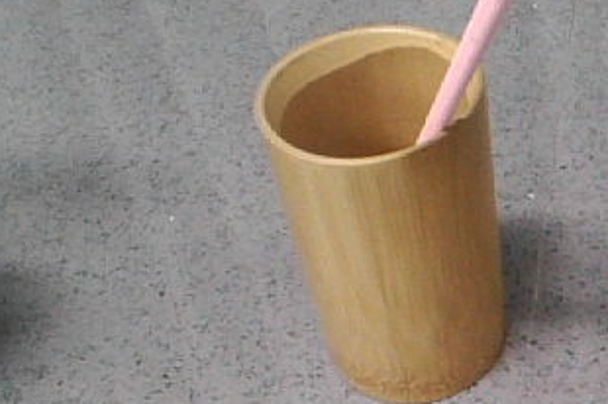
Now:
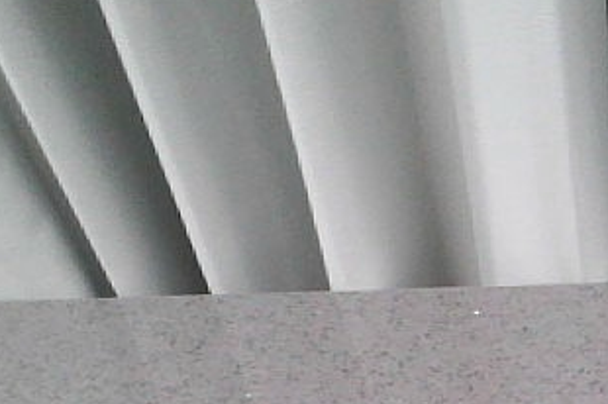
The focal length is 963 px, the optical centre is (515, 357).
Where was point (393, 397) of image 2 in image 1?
hidden
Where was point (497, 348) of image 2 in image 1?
[395, 13]
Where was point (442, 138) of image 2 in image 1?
out of view
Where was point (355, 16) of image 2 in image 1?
out of view
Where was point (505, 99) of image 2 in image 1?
out of view
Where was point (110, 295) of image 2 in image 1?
out of view
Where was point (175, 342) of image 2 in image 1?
out of view
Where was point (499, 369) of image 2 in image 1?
hidden
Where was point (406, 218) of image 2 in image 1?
out of view
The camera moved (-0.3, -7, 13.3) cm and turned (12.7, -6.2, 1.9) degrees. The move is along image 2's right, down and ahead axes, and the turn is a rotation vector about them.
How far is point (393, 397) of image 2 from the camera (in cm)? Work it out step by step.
Match in image 1: hidden, so can't triangulate
Depth ≈ 49.9 cm
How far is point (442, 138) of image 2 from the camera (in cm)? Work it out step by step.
Match in image 1: out of view, so can't triangulate
Depth ≈ 56.5 cm
